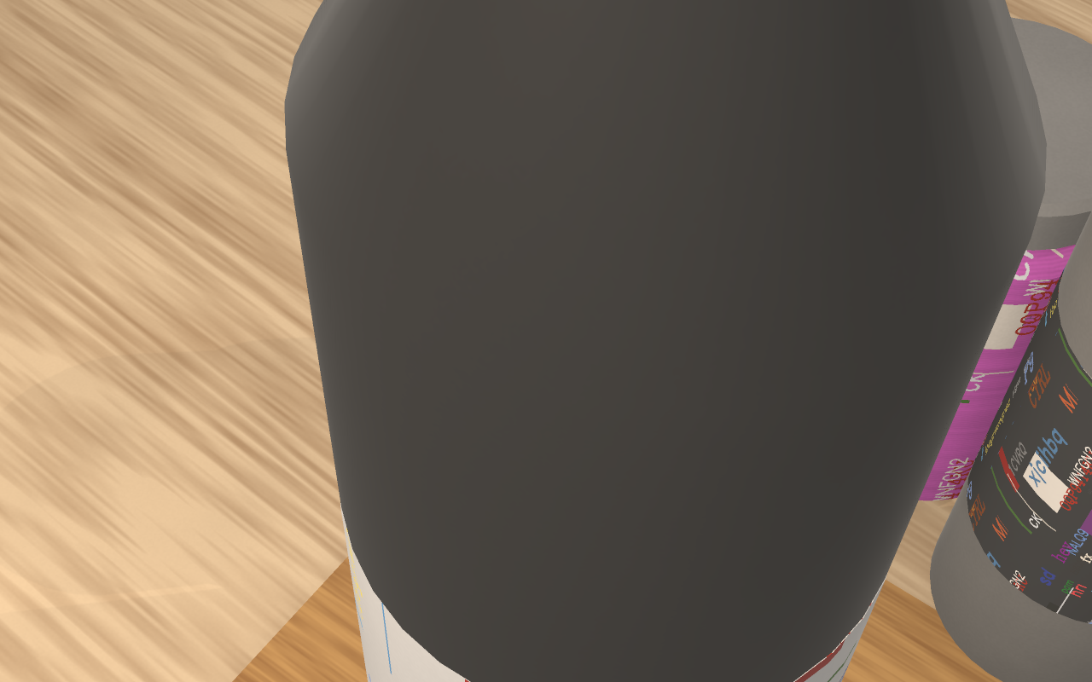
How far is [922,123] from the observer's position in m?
0.146

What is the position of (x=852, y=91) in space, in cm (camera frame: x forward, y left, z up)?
(14.0, -2.8, 2.3)

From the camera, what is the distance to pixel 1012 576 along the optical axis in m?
0.356

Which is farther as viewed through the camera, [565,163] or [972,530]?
[972,530]

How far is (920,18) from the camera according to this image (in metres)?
0.142

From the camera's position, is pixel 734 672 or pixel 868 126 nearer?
pixel 868 126

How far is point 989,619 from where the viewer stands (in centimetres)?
37.3

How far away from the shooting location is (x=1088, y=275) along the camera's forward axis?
29.5 centimetres

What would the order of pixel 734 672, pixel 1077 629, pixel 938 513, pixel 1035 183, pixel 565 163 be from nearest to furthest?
pixel 565 163, pixel 1035 183, pixel 734 672, pixel 1077 629, pixel 938 513

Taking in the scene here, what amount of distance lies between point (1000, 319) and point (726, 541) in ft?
0.647

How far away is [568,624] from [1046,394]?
165 mm

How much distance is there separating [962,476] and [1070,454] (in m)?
0.089

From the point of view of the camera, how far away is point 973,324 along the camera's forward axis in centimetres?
16.2

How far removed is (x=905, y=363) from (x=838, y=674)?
0.318 feet

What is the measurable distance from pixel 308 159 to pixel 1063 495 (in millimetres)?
217

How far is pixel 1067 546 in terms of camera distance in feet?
1.096

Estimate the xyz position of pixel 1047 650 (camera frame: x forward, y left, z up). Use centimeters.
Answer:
(36.6, -12.1, -7.4)

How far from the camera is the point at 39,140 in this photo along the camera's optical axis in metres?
0.493

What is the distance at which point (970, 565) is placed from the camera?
0.371 meters

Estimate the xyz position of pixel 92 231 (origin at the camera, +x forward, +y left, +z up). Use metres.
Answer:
(0.470, 0.140, 0.034)

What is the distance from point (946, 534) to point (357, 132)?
0.273 m

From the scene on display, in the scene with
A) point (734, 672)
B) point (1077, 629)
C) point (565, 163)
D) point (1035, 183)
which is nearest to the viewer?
point (565, 163)
